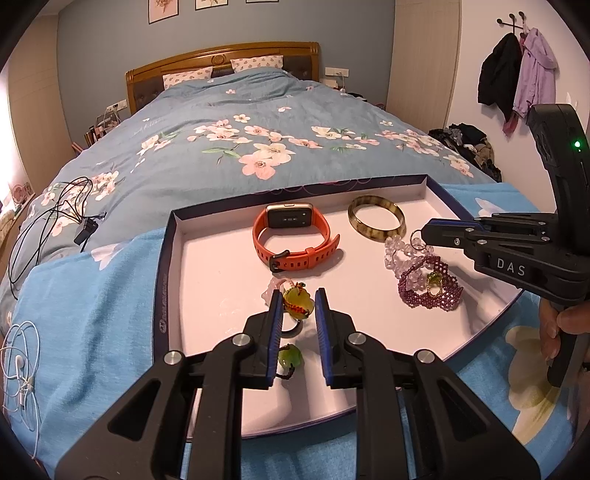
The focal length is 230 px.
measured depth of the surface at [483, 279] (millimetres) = 170
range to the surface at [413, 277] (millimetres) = 165
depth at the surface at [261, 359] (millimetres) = 72
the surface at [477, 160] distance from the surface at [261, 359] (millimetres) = 1660
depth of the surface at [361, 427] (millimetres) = 43
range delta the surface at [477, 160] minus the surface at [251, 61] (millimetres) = -319
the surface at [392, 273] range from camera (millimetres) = 180
